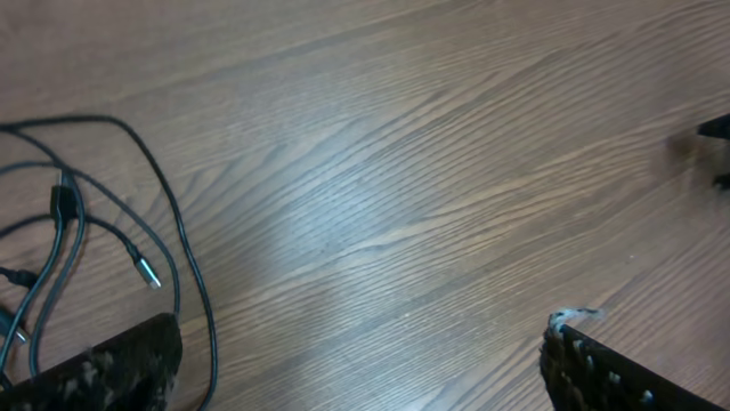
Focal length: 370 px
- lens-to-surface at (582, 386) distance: 0.079 meters.
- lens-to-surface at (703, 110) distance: 0.489 meters.
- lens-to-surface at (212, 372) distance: 0.325 meters.
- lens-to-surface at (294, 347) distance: 0.344 meters.
